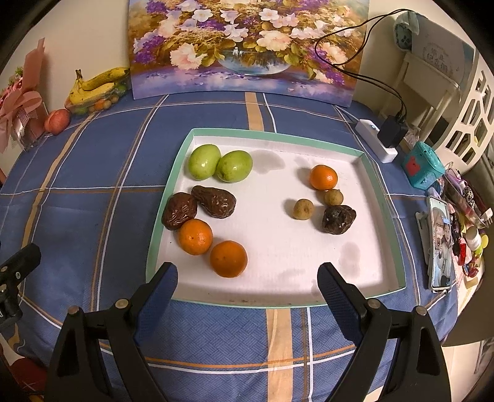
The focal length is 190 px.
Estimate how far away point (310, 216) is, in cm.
21.2
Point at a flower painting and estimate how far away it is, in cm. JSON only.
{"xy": [254, 53], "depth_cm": 31.8}
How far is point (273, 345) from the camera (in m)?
0.152
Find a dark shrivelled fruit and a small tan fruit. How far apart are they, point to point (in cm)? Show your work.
Dark shrivelled fruit: pixel (181, 208), depth ≈ 18.8 cm
Small tan fruit: pixel (304, 207), depth ≈ 20.9 cm
Offset in the image plane ≈ 13.4 cm
Depth offset = 20.9 - 18.8 = 2.1 cm
Total distance = sqrt(offset in the image plane^2 + depth offset^2) = sqrt(13.4^2 + 2.1^2) = 13.6 cm
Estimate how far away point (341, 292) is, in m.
0.074
